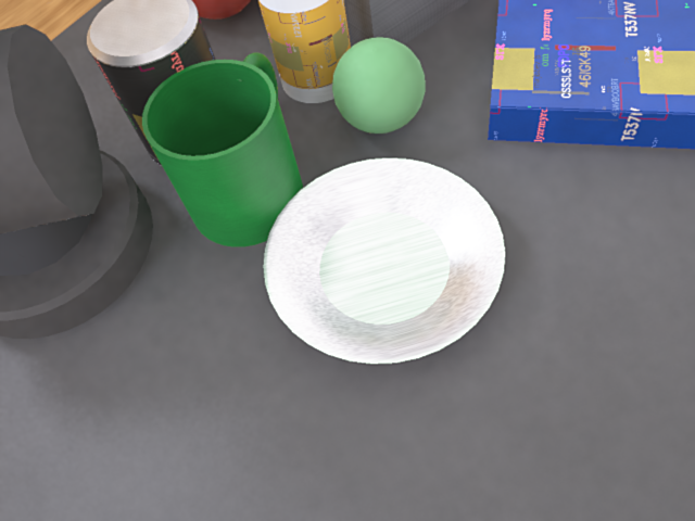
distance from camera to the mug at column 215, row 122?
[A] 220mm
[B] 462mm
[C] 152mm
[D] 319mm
B
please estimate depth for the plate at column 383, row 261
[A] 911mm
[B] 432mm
B
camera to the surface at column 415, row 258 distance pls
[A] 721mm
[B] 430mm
B
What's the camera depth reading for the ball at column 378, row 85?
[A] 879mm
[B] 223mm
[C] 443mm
C
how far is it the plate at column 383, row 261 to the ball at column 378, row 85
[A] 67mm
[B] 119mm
B
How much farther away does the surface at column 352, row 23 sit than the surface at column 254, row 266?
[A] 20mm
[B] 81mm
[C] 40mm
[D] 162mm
B
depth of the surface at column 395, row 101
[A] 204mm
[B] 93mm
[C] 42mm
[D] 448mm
D
